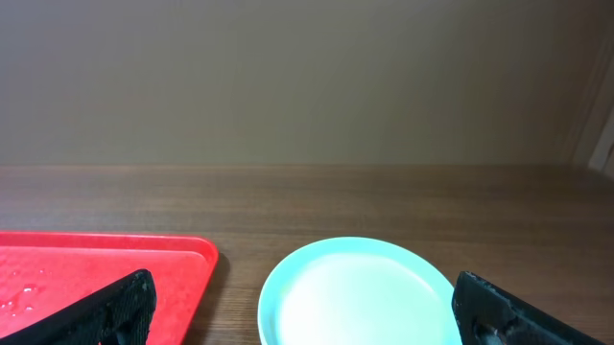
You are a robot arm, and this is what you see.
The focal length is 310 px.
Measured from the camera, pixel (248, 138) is 60.3 cm away.
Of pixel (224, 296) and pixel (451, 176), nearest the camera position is pixel (224, 296).
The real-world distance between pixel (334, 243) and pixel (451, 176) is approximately 30.6 cm.
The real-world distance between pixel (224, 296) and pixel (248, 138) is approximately 34.5 cm.
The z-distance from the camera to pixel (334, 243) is 35.5 cm.
